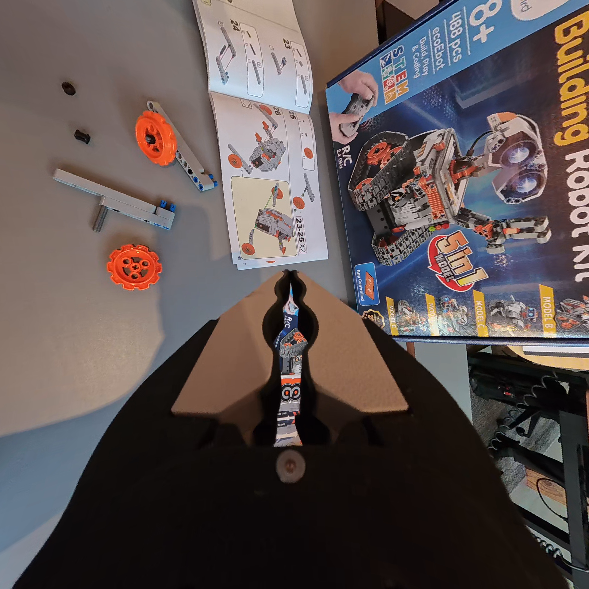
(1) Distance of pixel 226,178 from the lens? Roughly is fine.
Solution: 26 centimeters.
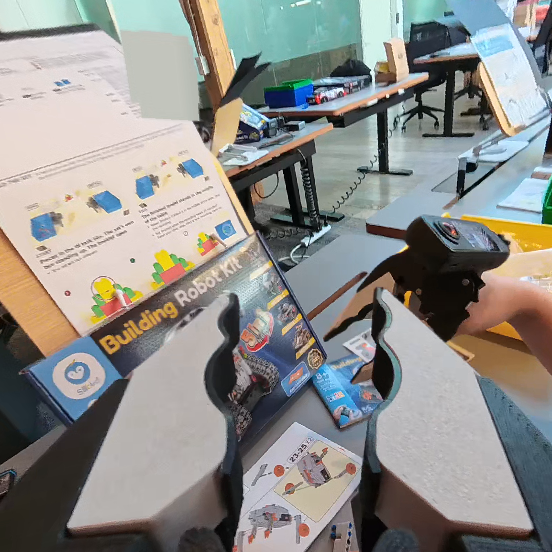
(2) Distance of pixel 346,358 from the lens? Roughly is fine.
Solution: 61 centimeters.
